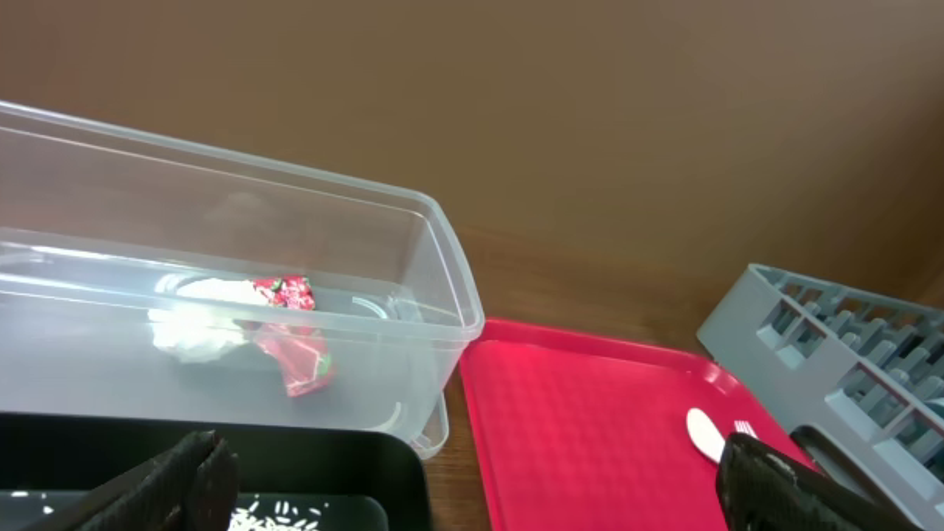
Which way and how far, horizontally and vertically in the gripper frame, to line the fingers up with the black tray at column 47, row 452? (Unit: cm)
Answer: 18.8 cm left, then 9.1 cm down
